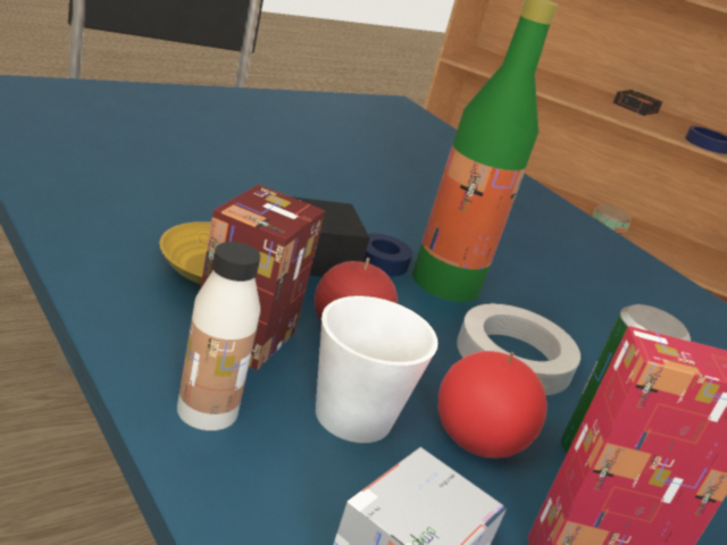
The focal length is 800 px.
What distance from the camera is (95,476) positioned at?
152.5 cm

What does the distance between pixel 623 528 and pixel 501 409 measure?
4.65 inches

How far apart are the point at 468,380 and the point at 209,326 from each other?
0.638 feet

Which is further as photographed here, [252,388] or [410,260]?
[410,260]

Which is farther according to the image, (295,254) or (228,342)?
(295,254)

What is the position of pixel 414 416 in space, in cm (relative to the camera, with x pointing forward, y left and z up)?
(64.5, -4.1, -11.6)

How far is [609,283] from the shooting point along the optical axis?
967mm

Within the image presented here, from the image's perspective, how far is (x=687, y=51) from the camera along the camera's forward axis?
1776mm

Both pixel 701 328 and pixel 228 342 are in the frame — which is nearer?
pixel 228 342

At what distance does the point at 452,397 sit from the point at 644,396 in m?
0.17

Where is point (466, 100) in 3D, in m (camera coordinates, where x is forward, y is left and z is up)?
(2.024, -0.260, 0.435)

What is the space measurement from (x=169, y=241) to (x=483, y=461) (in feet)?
1.16

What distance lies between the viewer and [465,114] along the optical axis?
2.515 feet

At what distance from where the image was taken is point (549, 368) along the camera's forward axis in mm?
713

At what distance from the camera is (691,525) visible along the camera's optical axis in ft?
1.61

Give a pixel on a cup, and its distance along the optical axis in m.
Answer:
(362, 382), 0.562 m

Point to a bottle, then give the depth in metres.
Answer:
(485, 167), 0.761 metres

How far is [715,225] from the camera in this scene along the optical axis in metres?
1.88

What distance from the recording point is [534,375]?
23.88 inches
